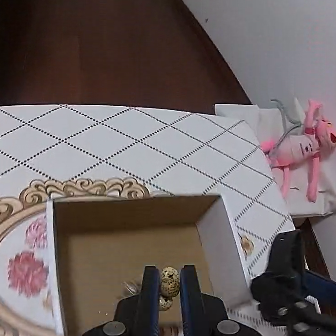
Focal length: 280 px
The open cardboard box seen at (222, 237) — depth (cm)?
28.3 cm
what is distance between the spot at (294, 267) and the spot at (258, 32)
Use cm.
119.2 cm
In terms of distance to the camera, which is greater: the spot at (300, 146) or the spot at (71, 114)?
The spot at (300, 146)
